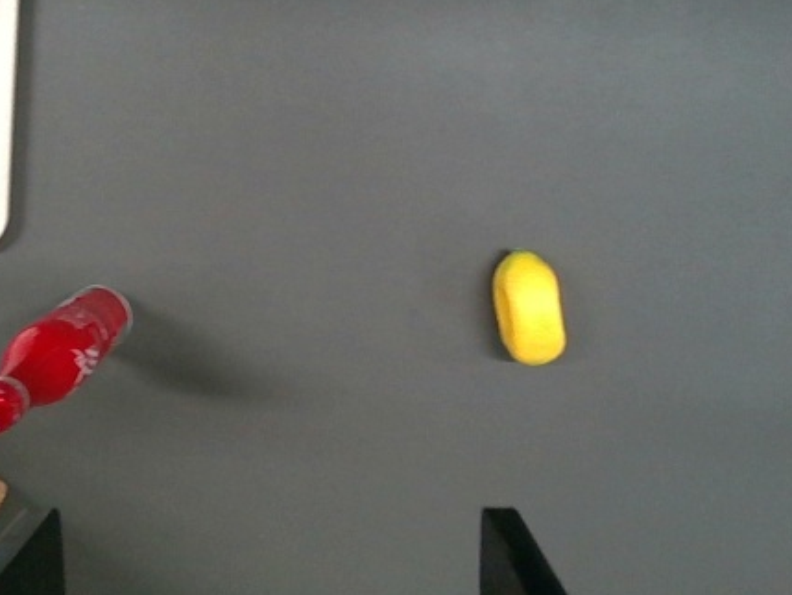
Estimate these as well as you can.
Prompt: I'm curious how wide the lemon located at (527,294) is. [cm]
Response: about 4.3 cm

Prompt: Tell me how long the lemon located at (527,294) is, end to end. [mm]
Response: about 84 mm

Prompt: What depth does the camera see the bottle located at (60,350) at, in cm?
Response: about 44.5 cm

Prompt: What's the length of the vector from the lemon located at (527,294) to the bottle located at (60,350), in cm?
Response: about 31.6 cm

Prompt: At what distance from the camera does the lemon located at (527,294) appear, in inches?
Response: about 19.7 in

